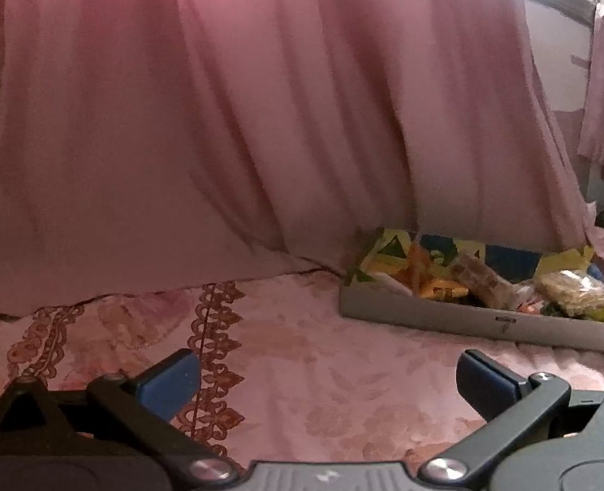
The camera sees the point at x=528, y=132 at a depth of 0.532 m.
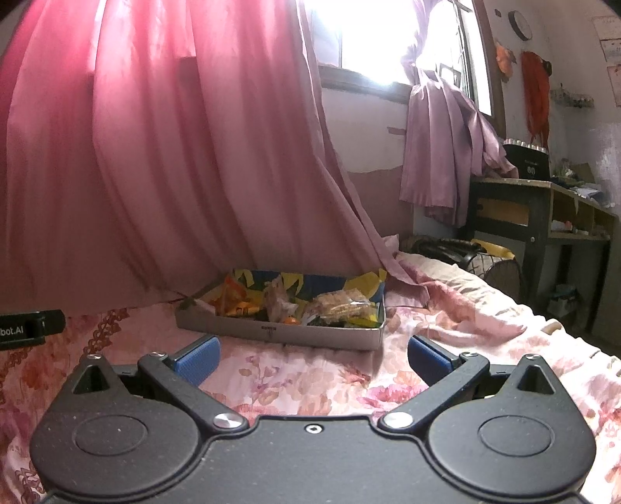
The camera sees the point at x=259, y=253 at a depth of 0.677 m.
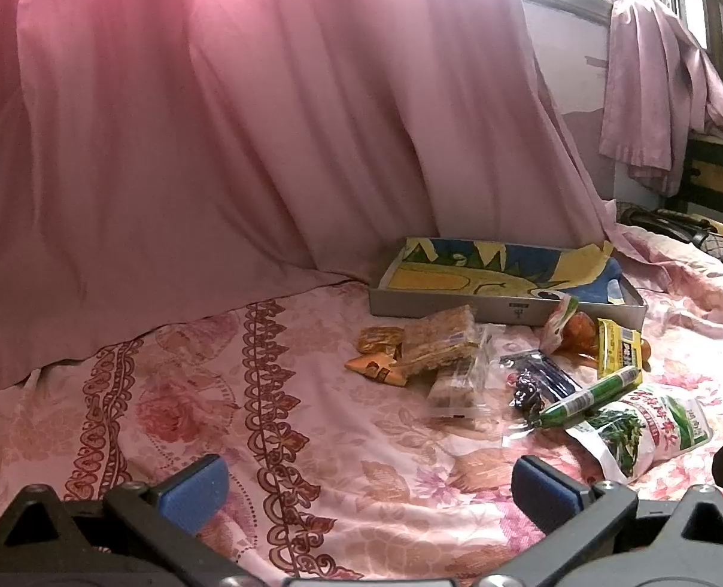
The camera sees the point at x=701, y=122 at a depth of 0.768 m.
